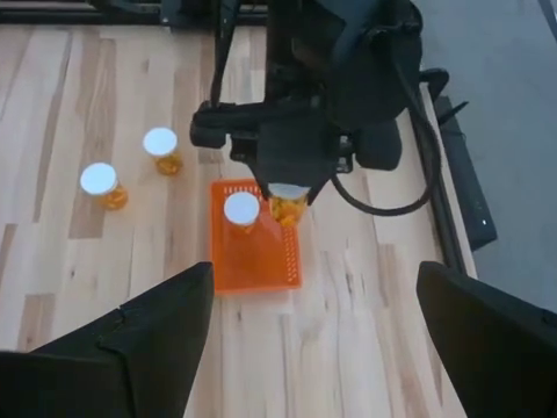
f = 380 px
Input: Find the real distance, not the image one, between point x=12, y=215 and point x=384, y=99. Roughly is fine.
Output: around 54 centimetres
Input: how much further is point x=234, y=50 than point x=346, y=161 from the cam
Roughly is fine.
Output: around 34 centimetres
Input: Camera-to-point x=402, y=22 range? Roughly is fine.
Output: around 20 centimetres
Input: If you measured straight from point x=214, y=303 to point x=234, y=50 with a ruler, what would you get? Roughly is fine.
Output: around 45 centimetres
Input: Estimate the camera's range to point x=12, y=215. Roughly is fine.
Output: around 53 centimetres
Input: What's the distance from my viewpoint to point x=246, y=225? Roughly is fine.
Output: around 51 centimetres
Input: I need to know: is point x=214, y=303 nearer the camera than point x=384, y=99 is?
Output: no
